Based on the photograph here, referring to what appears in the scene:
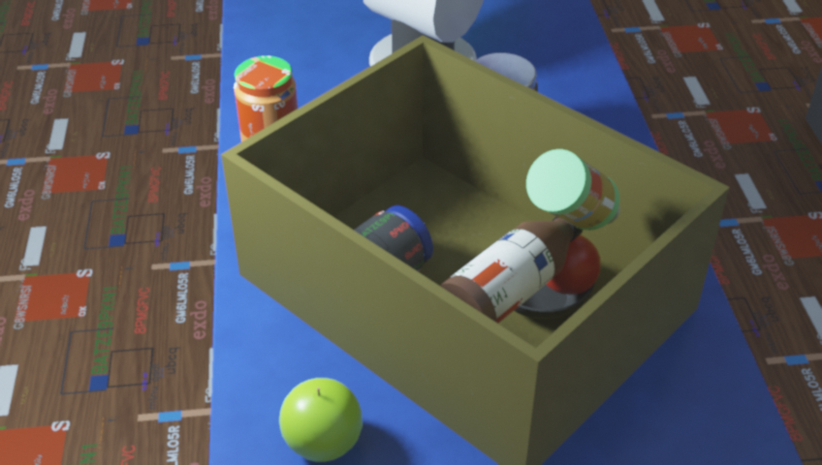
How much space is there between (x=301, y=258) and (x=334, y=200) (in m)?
0.186

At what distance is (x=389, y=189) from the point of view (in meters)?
1.289

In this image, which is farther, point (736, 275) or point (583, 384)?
point (736, 275)

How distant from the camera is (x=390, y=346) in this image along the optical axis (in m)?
1.030

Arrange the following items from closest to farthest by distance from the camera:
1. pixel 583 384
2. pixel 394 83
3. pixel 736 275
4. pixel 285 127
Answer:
1. pixel 583 384
2. pixel 285 127
3. pixel 394 83
4. pixel 736 275

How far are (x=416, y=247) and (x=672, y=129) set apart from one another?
1.483 meters

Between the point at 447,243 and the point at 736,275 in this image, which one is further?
the point at 736,275

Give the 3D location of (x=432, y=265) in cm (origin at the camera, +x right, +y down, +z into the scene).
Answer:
(2.4, 3.7, 119.2)

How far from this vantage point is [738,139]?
2.438 m

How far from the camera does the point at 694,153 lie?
7.870 feet

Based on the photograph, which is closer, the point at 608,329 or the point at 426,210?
the point at 608,329

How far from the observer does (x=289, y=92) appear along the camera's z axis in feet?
4.032

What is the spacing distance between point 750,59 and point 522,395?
2003mm

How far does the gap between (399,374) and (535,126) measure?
31.6 centimetres

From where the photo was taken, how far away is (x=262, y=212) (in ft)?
3.519

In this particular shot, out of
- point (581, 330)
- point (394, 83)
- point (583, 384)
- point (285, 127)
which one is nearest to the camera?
point (581, 330)

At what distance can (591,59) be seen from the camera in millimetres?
1500

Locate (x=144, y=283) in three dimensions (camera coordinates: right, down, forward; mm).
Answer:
(-522, 100, 2099)

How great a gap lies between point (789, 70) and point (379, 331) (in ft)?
6.374

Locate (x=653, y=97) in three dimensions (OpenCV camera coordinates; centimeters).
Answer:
(58.0, -32.3, 255.8)

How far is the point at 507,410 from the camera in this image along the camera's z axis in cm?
94.1

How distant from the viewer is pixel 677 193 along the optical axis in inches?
42.10

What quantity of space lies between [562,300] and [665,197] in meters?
0.158
